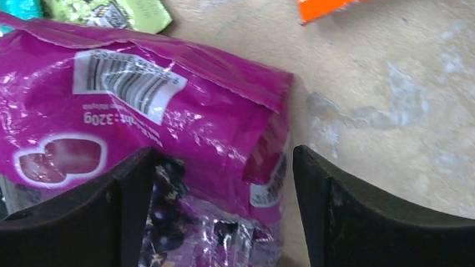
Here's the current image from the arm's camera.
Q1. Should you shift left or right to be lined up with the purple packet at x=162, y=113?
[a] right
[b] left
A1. [b]

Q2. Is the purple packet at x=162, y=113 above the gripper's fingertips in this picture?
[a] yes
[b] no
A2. [a]

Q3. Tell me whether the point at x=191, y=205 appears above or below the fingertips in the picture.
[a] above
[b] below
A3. [b]

